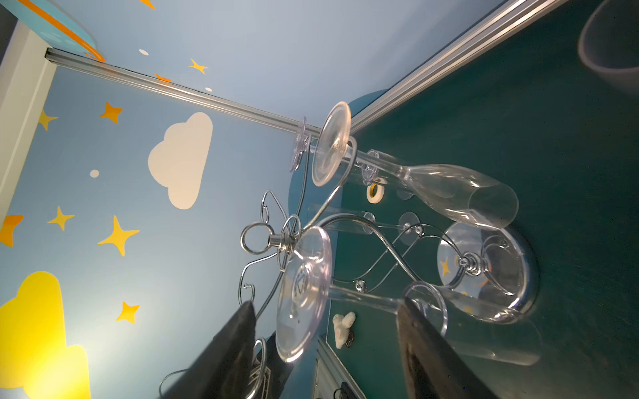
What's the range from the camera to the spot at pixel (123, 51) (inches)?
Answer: 23.6 inches.
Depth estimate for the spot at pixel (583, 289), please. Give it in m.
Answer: 0.258 meters.
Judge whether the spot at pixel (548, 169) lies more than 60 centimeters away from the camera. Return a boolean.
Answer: False
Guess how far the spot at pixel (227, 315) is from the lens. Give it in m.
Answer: 0.750 meters.
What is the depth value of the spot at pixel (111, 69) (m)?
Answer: 0.675 meters.
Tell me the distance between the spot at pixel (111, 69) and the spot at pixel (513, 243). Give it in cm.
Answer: 105.0 centimeters.
